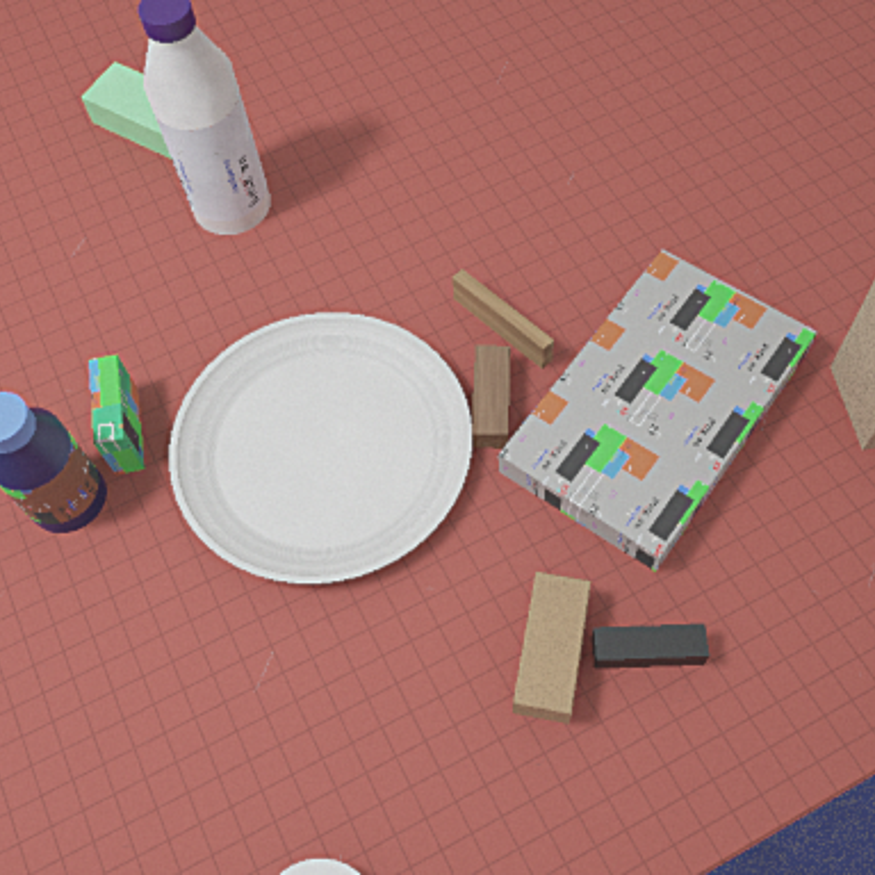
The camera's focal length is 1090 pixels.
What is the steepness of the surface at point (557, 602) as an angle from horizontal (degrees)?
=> 0
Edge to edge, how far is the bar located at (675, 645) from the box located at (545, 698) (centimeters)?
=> 0.5
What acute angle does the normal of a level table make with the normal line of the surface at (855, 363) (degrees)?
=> 90
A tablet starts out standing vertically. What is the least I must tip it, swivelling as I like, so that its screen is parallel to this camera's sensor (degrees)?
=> 62
